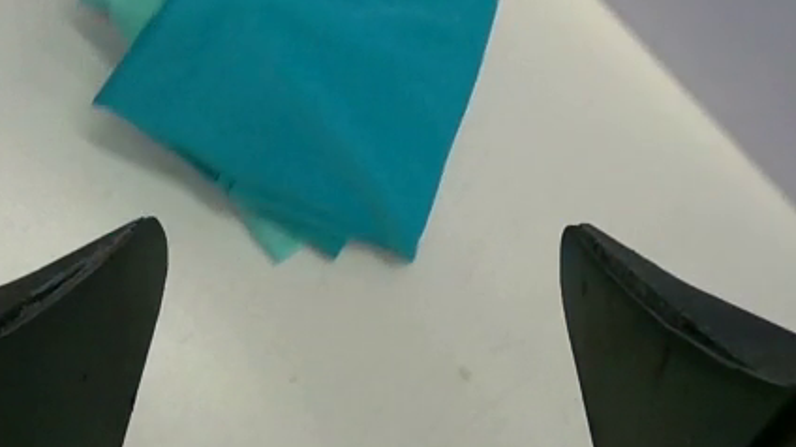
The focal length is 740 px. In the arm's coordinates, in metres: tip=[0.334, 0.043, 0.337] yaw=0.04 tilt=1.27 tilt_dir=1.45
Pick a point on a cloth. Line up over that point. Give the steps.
Cloth: pixel (308, 59)
Going straight down, the gripper lands at: (127, 348)
Gap right in the picture ≈ 0.067 m
Gap up in the picture ≈ 0.160 m
Picture right, in the arm's axes = (cos(yaw), sin(yaw)) = (cos(0.04), sin(0.04)) = (0.999, 0.040)
Picture up, in the arm's axes = (-sin(yaw), cos(yaw)) = (-0.040, 0.999)
Move = gap right × picture right + gap up × picture up = 0.067 × (0.999, 0.040) + 0.160 × (-0.040, 0.999) = (0.061, 0.163) m
New position = tip + move = (0.334, 0.043) + (0.061, 0.163) = (0.395, 0.206) m
Distance to move = √(0.061² + 0.163²) = 0.174 m
Lined up to begin with (within 0.02 m)? 0.174 ≥ 0.02, so no
